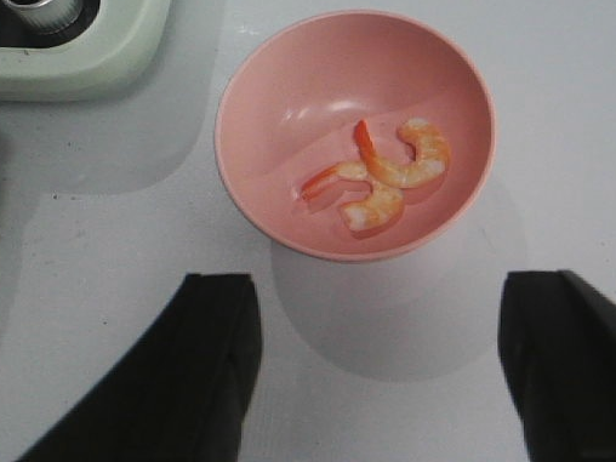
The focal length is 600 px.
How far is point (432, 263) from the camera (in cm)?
31.6
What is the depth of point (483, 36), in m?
0.377
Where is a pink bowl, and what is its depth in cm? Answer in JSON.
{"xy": [338, 68], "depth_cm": 33.1}
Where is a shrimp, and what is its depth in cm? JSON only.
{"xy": [420, 133], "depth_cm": 32.7}
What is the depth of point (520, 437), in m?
0.280
